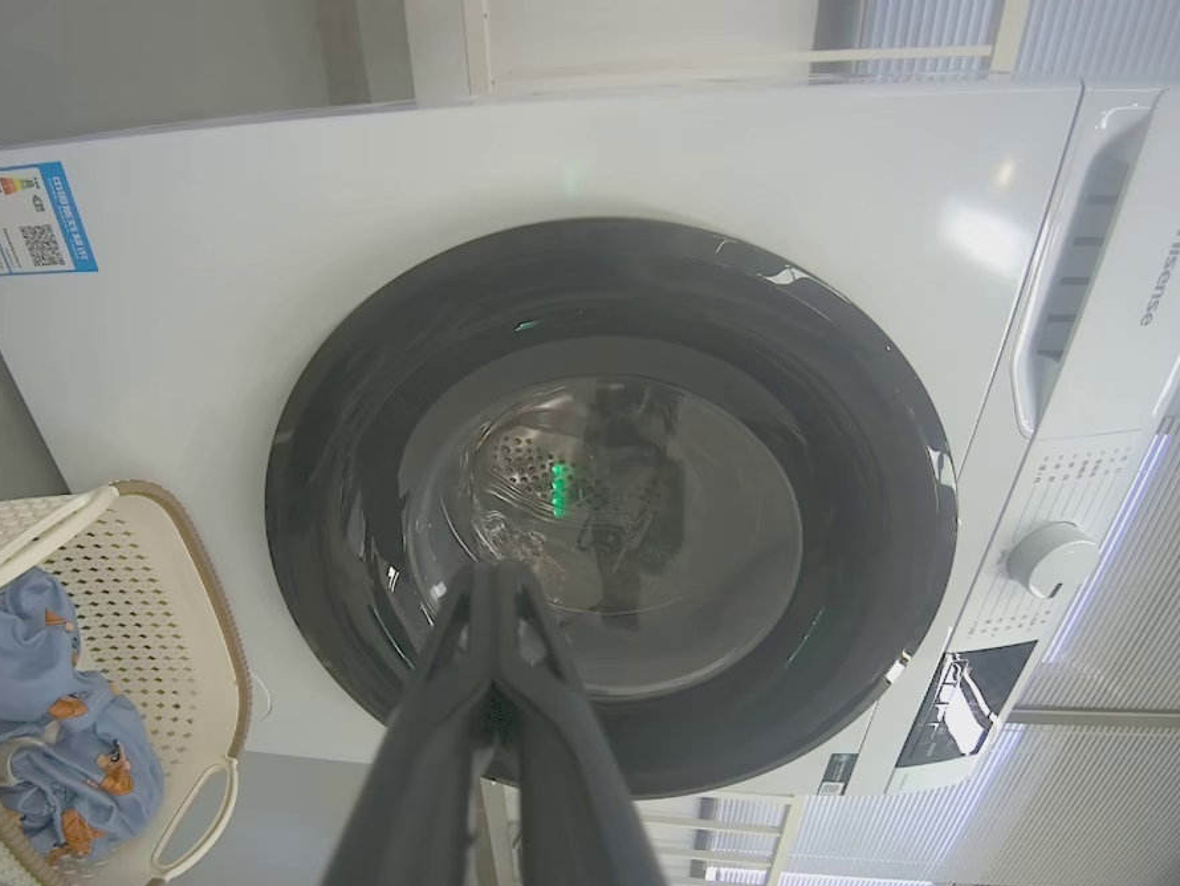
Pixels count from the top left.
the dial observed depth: 43.5 cm
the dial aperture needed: 5.1 cm
